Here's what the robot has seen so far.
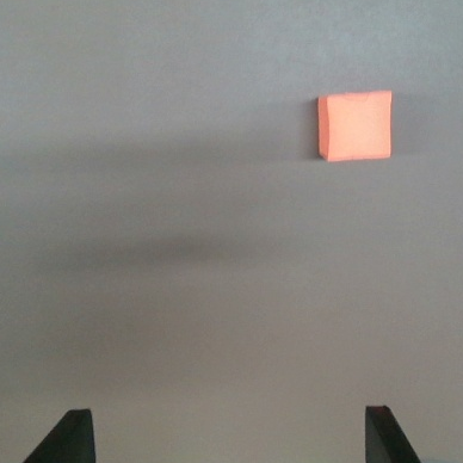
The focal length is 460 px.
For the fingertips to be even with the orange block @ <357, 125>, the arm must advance 30 cm.
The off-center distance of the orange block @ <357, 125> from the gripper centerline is 11 cm right.
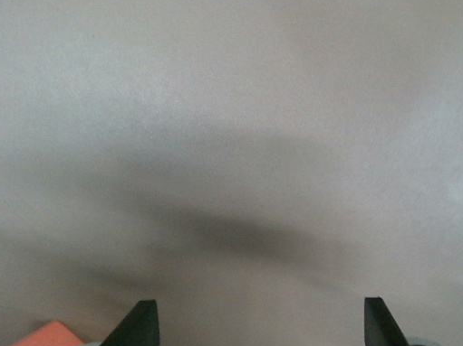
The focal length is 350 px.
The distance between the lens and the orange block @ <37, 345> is 25 cm.
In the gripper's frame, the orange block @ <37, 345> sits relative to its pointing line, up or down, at 7 cm down.
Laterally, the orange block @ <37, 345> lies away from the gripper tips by 17 cm left.
